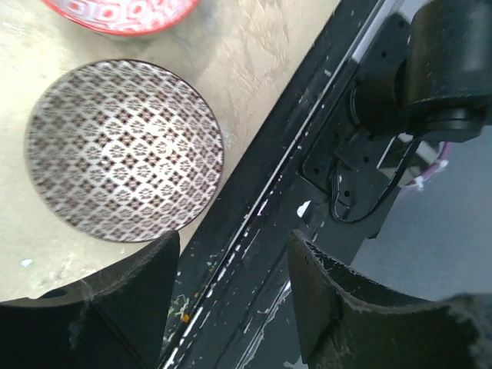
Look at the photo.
### Tell me how far the end effector's fingertips are from the red-and-white patterned ceramic bowl @ (111, 17).
19.5 cm

